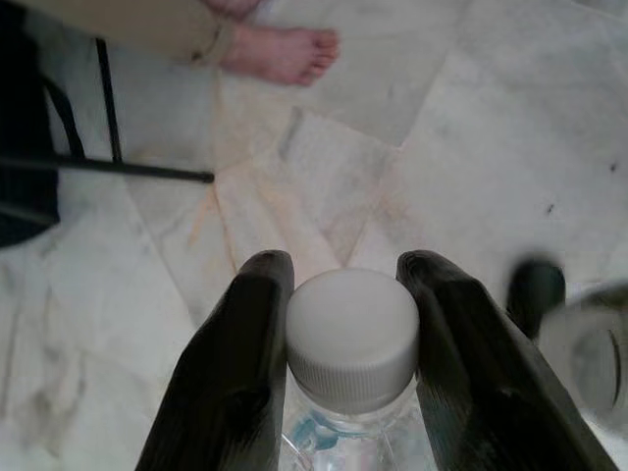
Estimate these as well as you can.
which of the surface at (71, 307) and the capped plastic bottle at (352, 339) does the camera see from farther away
The surface at (71, 307)
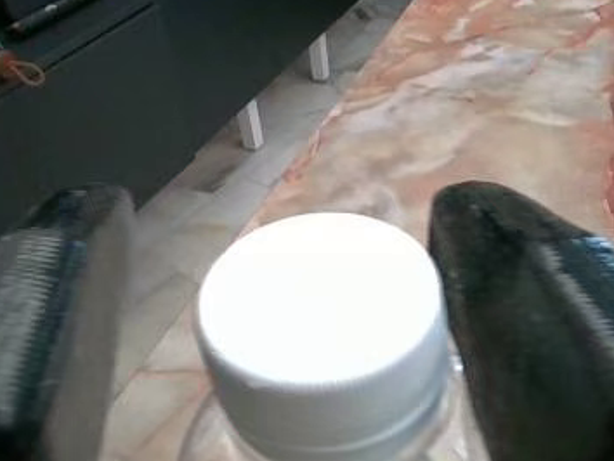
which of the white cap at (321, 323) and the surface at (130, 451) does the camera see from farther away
The surface at (130, 451)
